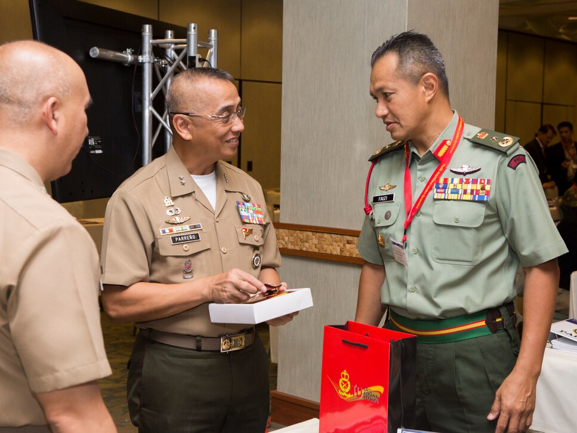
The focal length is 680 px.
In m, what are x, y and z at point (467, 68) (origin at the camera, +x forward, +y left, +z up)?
(3.56, -0.94, 0.78)

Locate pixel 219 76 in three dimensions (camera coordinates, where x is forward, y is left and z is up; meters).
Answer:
(2.06, 0.21, 0.43)

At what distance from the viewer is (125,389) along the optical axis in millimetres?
4219

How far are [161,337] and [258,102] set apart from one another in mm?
7308

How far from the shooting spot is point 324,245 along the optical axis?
362cm

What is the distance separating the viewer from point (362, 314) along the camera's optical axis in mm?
2138

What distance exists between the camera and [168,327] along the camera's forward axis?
1.96 metres

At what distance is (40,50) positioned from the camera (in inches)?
46.8

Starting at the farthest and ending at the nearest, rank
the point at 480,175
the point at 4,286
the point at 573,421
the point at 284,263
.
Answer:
the point at 284,263
the point at 573,421
the point at 480,175
the point at 4,286

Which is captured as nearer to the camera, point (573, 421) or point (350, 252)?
point (573, 421)

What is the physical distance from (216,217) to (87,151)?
100 centimetres

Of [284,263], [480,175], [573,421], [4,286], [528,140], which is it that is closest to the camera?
[4,286]

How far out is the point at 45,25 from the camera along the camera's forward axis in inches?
101

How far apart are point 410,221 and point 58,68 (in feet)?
3.56

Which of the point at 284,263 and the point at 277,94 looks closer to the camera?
the point at 284,263

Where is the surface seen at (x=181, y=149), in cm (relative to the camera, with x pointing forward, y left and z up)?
(210, 33, 21)

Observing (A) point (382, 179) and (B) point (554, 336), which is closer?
(A) point (382, 179)

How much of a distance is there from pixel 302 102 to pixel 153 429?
2.15 meters

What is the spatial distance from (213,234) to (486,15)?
7.75 ft

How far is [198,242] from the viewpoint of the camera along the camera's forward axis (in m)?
1.99

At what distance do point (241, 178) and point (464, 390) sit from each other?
3.14ft

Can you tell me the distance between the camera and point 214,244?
2030mm

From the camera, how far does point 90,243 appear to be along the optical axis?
1.13 meters
